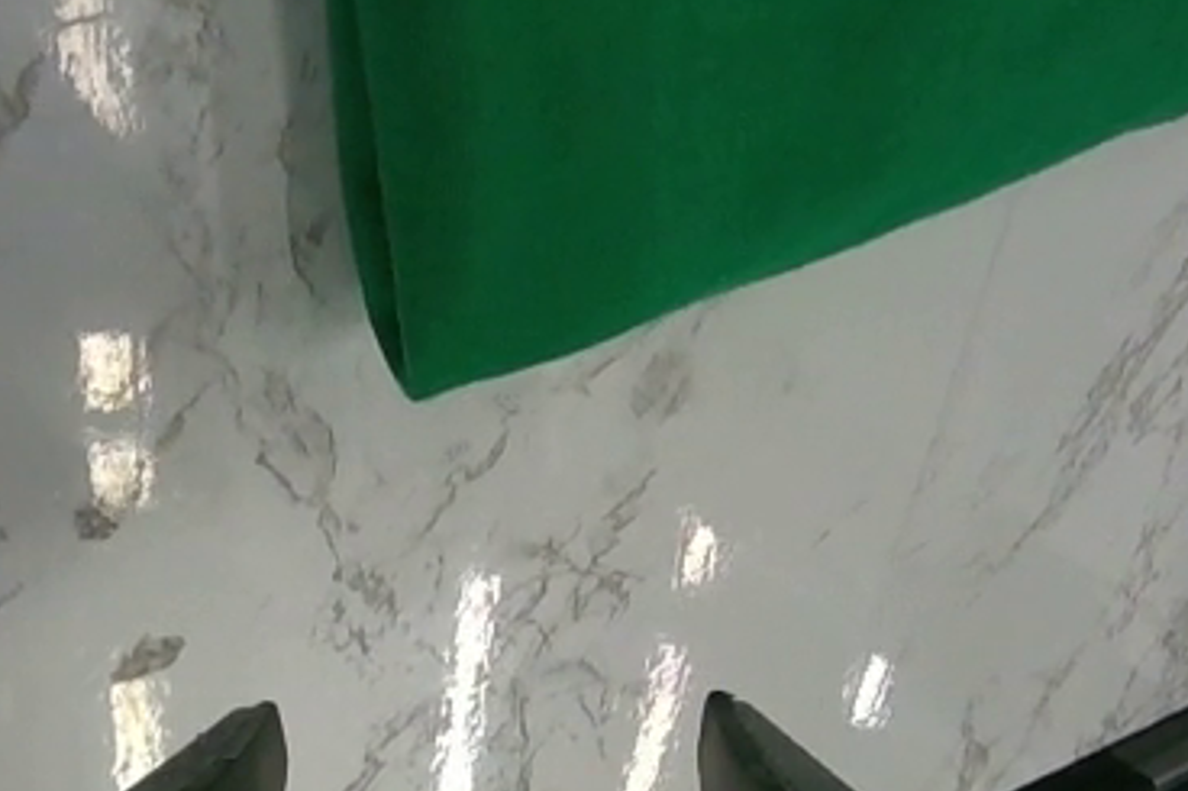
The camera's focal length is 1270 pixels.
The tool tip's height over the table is 5.2 centimetres.
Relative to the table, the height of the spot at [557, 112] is 1.7 centimetres.
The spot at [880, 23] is 1.9 centimetres above the table.
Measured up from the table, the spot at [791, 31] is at 1.8 centimetres.
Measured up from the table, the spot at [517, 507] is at 0.0 centimetres.
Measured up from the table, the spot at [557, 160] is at 1.8 centimetres.
